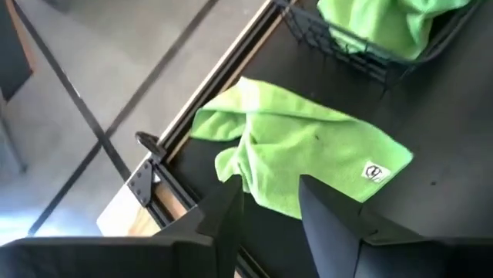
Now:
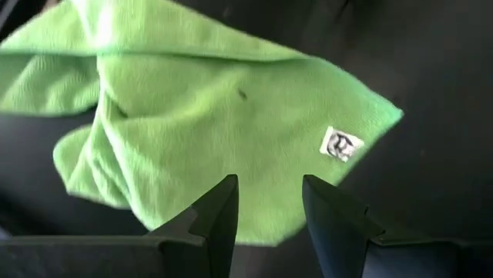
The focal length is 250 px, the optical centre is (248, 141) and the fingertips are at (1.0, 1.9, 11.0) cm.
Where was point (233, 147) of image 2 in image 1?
[309, 164]
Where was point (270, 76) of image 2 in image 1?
[333, 129]
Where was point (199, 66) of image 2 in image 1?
[296, 121]
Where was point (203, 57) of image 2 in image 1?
[298, 117]
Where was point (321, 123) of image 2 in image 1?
[363, 158]
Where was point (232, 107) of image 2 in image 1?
[310, 143]
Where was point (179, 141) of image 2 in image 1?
[281, 157]
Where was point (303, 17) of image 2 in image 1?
[357, 98]
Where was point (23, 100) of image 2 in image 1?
[206, 132]
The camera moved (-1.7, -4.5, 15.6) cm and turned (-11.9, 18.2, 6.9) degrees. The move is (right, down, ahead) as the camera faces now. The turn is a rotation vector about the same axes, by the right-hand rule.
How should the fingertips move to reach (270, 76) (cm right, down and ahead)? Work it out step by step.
In image 1: (333, 129)
Lens distortion: small
With the camera's turn undone = (333, 129) rotated by (11.9, -18.2, -6.9) degrees = (247, 72)
Disparity in x = 247 - 270 = -23 px
Pixels from centre = 247 - 248 = -1 px
Depth = (focal length * move right - pixels from centre * move ahead) / disparity = (250 * (-1.7) - (-1) * 15.6) / (-23) = (-425 - (-15.6)) / (-23) = -409.4 / (-23) = 17.8 cm
Right of the camera = (x - centre x) * depth / focal length = (270 - 248) * 17.8 / 250 = 1.6 cm
Down from the camera = (y - centre y) * depth / focal length = (76 - 141) * 17.8 / 250 = -4.6 cm
Offset = (right, down, depth) - fingertips = (1.6, -4.6, 17.8) - (1.0, 1.9, 11.0) = (0.6, -6.5, 6.8) cm
Between the fingers? no
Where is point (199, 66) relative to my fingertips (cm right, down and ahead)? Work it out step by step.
In image 1: (296, 121)
Lens distortion: small, but the shift is too small to rely on once the turn is undone
Estimated depth: about 17.5 cm
Right of the camera = (x - centre x) * depth / focal length = (199 - 248) * 17.5 / 250 = -3.4 cm
Down from the camera = (y - centre y) * depth / focal length = (66 - 141) * 17.5 / 250 = -5.2 cm
Offset = (right, down, depth) - fingertips = (-3.4, -5.2, 17.5) - (1.0, 1.9, 11.0) = (-4.4, -7.1, 6.5) cm
Between the fingers? no
